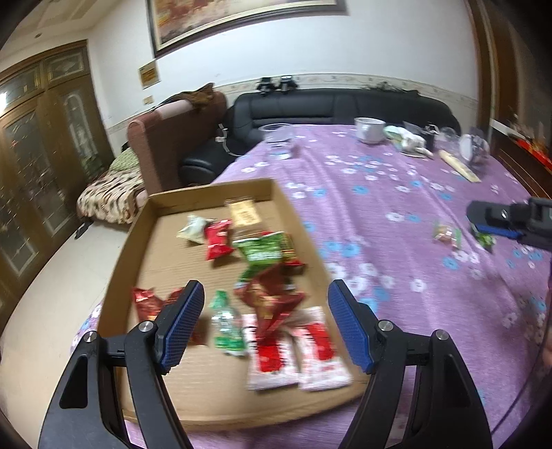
A string stretched from pixel column 378, row 307 to pixel column 83, row 202 would measure 103.9 inches.
From the look of it, pixel column 371, row 67 is 46.4 inches from the camera.
Pixel column 201, row 247 and pixel column 345, row 109 sit about 58.2 inches from each other.
In camera coordinates, pixel column 223, row 202 has a depth of 12.8 inches.
The distance from the camera to pixel column 201, row 247 is 9.8 inches.
The distance between the camera and pixel column 310, row 89 comes out to 54.4 inches.
The straight-line distance between pixel column 223, row 202 and pixel column 310, row 89 is 60.0 inches.
Pixel column 378, row 307 lies at roughly 6.3 inches from the camera.
